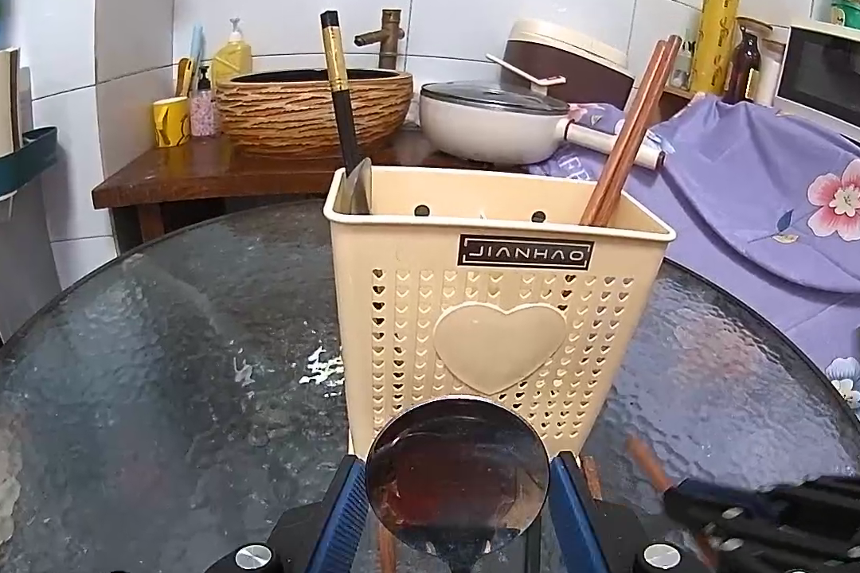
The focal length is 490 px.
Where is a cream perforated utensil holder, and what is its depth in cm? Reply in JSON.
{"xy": [471, 286], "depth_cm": 18.8}
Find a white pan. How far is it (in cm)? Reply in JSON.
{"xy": [467, 120], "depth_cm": 76.6}
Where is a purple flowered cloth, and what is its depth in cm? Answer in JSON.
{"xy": [790, 217], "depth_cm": 72.2}
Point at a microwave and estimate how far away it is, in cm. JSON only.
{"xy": [830, 87], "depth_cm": 70.2}
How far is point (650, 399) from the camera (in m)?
0.350
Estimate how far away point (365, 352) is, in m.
0.201
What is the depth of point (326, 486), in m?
0.256
